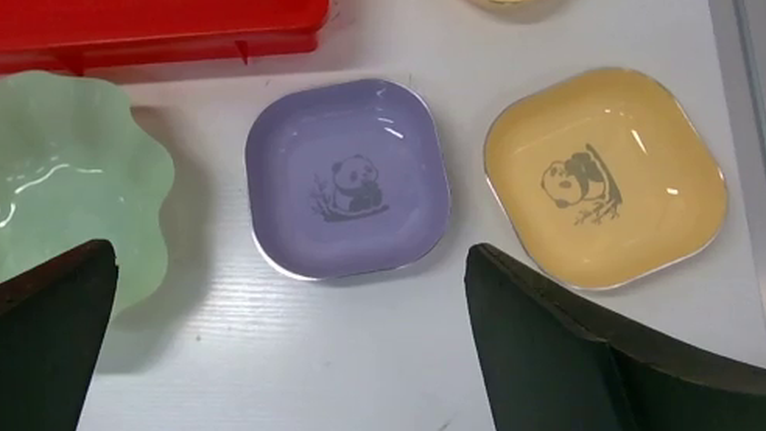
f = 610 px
Query: Which vertical edge of the frame is the closest one to the yellow dish at <603, 175>, right or left?
Result: right
Query: To blur out the yellow dish at <603, 175> for privacy, which half of the image should I blur, left or right?
Result: right
Query: If you were aiming the camera, would you swing it right or left to put the small pale-green dish at <36, 167> dead centre?
Result: left
